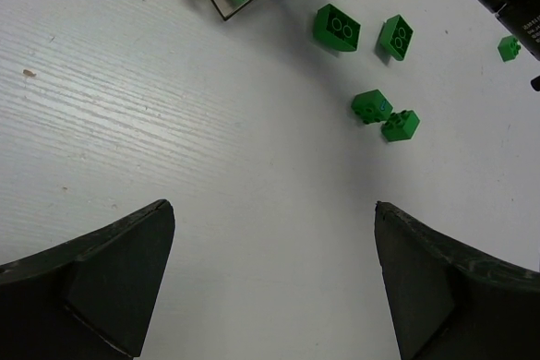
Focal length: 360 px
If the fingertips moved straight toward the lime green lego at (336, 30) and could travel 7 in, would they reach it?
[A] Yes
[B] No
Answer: B
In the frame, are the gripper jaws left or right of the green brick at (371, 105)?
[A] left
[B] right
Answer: A
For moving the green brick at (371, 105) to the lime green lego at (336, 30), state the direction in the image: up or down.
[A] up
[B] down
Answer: A
